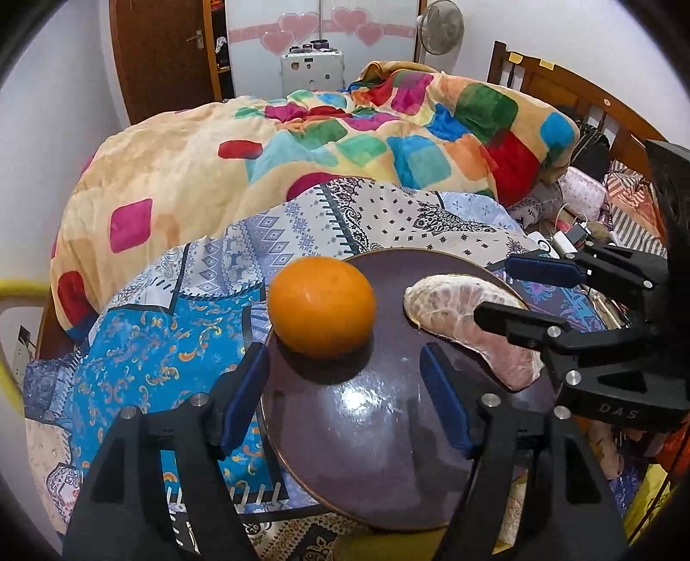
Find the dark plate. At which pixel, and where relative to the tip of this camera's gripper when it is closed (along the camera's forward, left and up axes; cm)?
[388,453], offset (-0.3, -2.5, -6.6)

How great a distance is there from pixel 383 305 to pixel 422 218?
165mm

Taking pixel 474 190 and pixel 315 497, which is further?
pixel 474 190

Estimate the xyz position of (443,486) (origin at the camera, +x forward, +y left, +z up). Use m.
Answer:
(0.108, -0.055, -0.117)

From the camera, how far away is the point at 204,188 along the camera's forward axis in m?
0.341

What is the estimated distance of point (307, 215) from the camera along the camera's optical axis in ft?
1.013

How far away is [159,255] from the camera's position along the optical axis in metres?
0.303

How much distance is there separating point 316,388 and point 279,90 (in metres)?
1.896

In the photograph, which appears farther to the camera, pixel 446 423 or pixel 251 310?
pixel 251 310

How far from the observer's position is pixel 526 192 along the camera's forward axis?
0.448 metres

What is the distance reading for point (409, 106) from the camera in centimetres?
62.9

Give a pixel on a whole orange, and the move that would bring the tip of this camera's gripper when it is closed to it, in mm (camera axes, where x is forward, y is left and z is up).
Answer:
(321, 307), offset (5, 12, 20)

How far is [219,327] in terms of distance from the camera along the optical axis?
7.11 inches

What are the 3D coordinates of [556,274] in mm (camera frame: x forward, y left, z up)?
(129, -134, 2)

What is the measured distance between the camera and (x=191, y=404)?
0.063 meters

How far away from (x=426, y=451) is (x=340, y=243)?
0.224 meters

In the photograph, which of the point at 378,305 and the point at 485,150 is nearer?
the point at 378,305

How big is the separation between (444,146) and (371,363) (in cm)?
46.3

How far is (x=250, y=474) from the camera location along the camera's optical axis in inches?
4.73
